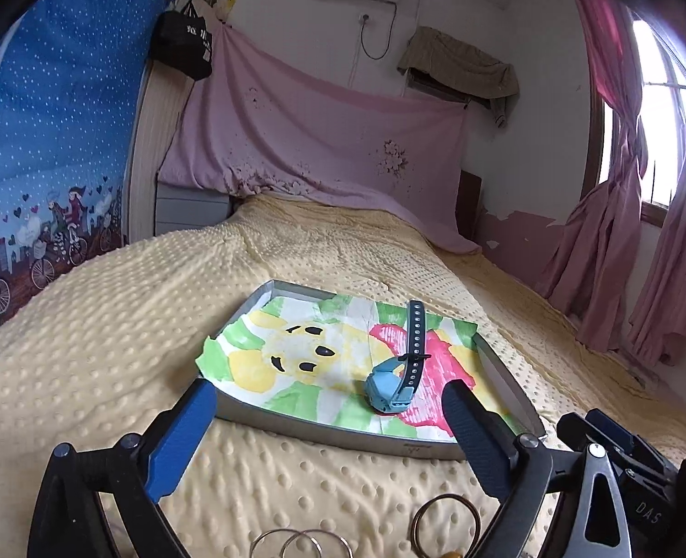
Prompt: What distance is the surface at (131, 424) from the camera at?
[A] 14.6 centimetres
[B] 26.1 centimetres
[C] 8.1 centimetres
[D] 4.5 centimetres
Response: [A] 14.6 centimetres

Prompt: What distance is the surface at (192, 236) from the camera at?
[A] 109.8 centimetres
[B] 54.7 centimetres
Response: [B] 54.7 centimetres

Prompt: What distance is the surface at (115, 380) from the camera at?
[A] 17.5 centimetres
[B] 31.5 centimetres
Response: [A] 17.5 centimetres

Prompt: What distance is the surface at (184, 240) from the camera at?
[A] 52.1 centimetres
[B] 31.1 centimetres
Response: [A] 52.1 centimetres

